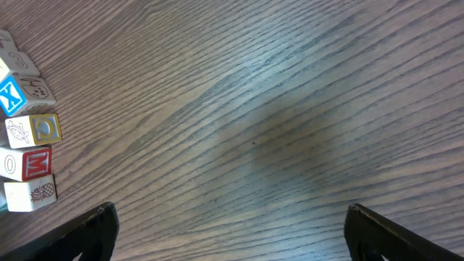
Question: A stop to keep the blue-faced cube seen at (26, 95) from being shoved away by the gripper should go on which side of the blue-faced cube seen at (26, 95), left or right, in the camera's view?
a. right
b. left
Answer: b

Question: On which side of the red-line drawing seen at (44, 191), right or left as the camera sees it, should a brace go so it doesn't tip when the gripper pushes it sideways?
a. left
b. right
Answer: a

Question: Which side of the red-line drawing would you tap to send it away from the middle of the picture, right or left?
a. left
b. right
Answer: b

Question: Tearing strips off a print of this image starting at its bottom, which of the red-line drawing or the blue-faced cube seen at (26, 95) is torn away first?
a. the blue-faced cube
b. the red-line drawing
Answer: b

